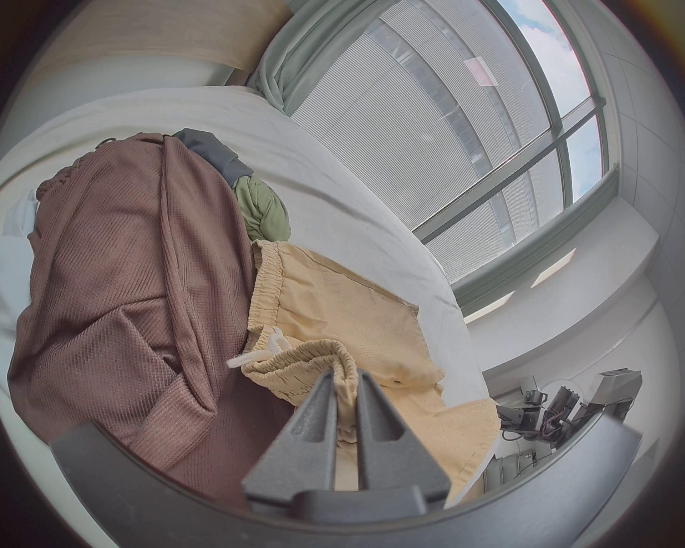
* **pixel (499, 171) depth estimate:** 1033 mm
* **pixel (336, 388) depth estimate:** 67 mm
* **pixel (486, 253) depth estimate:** 1499 mm
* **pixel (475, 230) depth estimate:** 1352 mm
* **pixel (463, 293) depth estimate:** 1692 mm
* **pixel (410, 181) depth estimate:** 1198 mm
